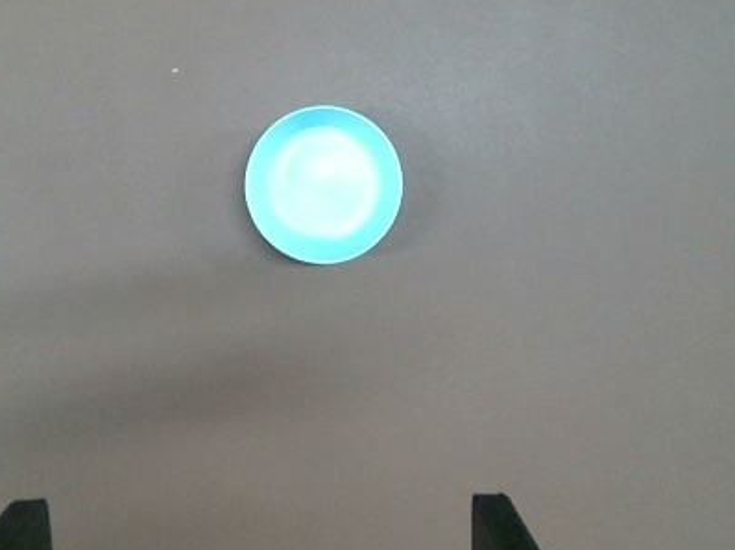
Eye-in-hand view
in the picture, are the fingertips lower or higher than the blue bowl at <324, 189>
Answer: In the picture, the fingertips appear lower than the blue bowl at <324, 189>.
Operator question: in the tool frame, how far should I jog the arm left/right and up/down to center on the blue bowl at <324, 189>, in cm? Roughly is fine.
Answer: You'd move 3 centimeters to the right and 6 centimeters up.
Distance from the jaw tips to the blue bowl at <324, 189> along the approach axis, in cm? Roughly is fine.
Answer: 43 centimeters.
